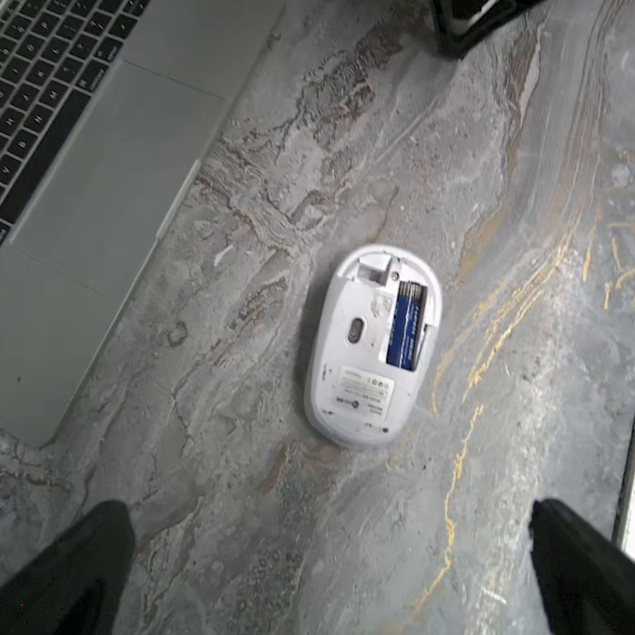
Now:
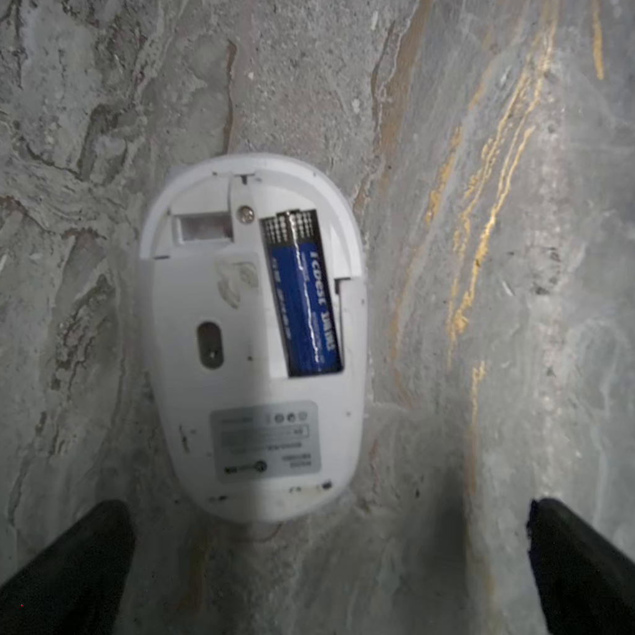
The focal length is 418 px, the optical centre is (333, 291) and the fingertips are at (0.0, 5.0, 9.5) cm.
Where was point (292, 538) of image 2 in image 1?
[342, 467]
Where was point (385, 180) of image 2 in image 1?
[457, 287]
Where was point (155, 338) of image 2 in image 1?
[332, 315]
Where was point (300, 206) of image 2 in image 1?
[420, 282]
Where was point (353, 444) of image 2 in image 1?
[405, 414]
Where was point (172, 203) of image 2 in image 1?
[360, 256]
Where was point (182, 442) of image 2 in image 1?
[322, 374]
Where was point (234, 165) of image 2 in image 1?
[393, 251]
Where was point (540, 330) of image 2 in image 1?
[519, 399]
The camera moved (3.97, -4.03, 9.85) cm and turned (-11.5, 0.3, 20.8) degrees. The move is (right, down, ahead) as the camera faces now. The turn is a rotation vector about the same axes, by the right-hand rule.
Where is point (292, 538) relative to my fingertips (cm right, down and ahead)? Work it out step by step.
In image 1: (342, 467)
Lens distortion: small
Corrected for the turn = (342, 467) rotated by (11.5, -0.3, -20.8) degrees = (383, 363)
Shift in y = 363 - 538 = -175 px
Pixels from centre = 363 - 291 = 72 px
Depth = (focal length × move down - pixels from centre × move ahead) / shift = (418 × (-4.03) - 72 × 9.85) / (-175) = (-1684.54 - 709.2) / (-175) = -2393.74 / (-175) = 13.7 cm
Right of the camera ≈ -1.3 cm
Down from the camera ≈ 7.6 cm
From the fingertips = (right, down, depth) - fingertips = (-1.3, 7.6, 13.7) - (0.0, 5.0, 9.5) = (-1.3, 2.6, 4.2) cm
Would closing now pinch that exact spot? no
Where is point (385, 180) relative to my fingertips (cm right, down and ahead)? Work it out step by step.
In image 1: (457, 287)
Lens distortion: small
Corrected for the turn = (457, 287) rotated by (11.5, -0.3, -20.8) degrees = (434, 158)
Shift in x = 434 - 385 = 49 px
Pixels from centre = 434 - 333 = 101 px
Depth = (focal length × move right - pixels from centre × move ahead) / shift = (418 × 3.97 - 101 × 9.85) / 49 = (1659.46 - 994.85) / 49 = 664.61 / 49 = 13.6 cm
Right of the camera ≈ 1.7 cm
Down from the camera ≈ -3.4 cm
From the fingertips = (right, down, depth) - fingertips = (1.7, -3.4, 13.6) - (0.0, 5.0, 9.5) = (1.7, -8.4, 4.1) cm
Would closing now pinch that exact spot? no
